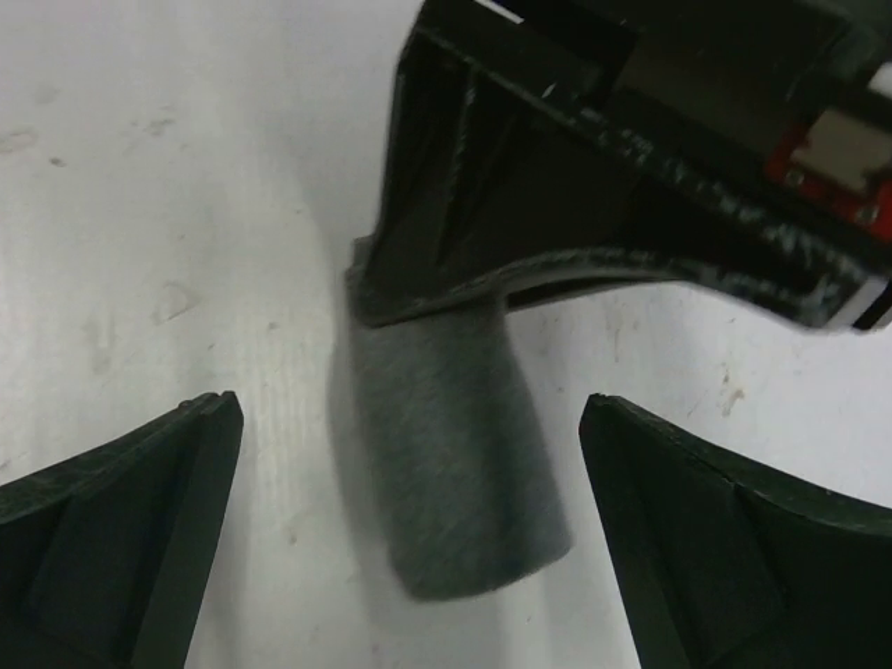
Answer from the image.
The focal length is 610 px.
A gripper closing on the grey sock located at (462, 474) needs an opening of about 5 cm.
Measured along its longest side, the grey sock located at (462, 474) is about 7 cm.
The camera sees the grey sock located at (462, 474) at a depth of 15 cm.
